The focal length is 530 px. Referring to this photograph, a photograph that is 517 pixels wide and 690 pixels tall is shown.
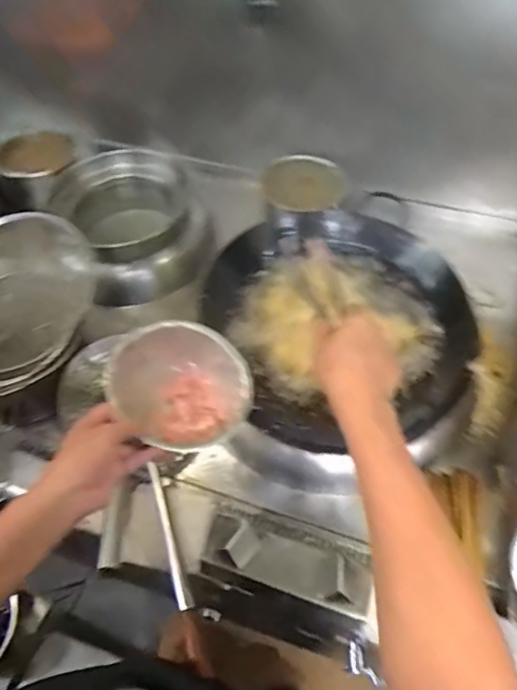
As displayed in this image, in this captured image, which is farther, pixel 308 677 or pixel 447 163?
pixel 447 163

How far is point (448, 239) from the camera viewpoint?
3.684ft

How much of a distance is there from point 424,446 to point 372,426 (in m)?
0.460

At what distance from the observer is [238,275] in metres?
0.945

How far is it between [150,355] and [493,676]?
0.497m

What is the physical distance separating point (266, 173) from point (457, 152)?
2.377 feet

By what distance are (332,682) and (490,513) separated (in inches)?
28.68

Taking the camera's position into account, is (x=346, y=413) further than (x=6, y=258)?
No

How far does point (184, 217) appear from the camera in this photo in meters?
1.066

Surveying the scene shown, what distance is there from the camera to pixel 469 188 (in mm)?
1587

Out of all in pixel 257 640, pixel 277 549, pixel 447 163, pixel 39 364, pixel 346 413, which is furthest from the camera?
pixel 447 163

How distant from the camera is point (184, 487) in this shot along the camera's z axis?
2.882 feet

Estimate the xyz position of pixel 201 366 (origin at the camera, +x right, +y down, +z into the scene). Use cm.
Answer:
(-7.8, 2.9, 72.2)

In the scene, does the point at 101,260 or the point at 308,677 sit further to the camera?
the point at 308,677

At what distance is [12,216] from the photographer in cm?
96.3

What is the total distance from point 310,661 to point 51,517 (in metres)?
1.097

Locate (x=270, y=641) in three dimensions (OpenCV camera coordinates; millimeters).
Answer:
(32, 749, 1337)

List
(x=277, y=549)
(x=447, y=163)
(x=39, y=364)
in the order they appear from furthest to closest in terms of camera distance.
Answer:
(x=447, y=163)
(x=39, y=364)
(x=277, y=549)

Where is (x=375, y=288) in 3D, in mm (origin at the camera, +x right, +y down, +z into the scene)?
(216, -105, 973)

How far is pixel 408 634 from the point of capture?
345mm

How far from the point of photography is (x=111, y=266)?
43.48 inches

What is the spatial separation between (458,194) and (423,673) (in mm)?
1505

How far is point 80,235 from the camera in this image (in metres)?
1.022
